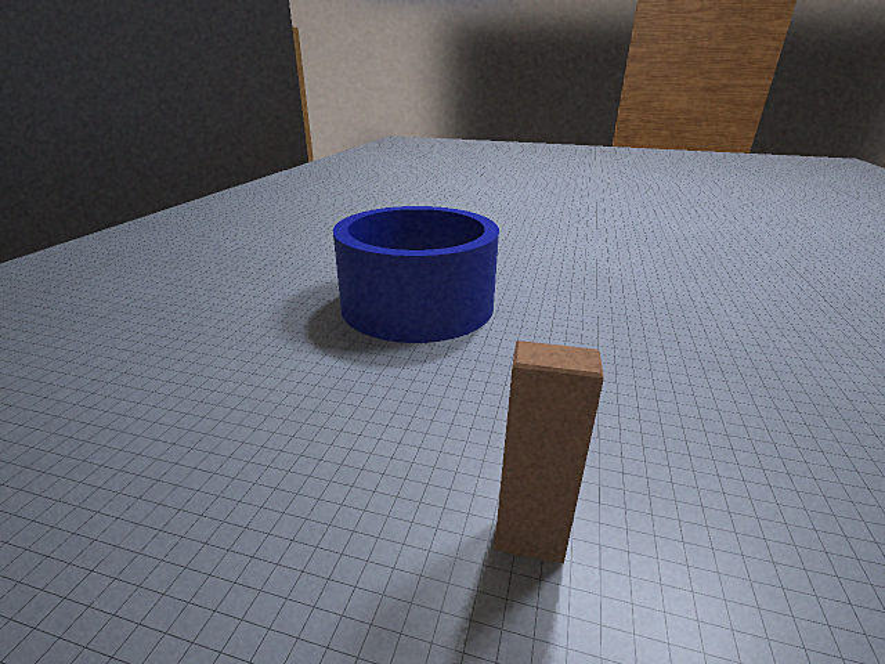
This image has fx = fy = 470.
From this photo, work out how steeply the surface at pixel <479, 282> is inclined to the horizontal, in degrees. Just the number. 90
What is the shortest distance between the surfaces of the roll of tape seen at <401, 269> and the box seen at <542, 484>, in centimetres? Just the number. 11.4
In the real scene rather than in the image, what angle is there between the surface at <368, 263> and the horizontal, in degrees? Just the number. 90
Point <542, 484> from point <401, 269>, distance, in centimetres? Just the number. 13.3
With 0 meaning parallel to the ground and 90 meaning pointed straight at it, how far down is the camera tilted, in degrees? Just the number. 29
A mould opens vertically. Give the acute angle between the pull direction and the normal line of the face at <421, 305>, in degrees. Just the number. 90
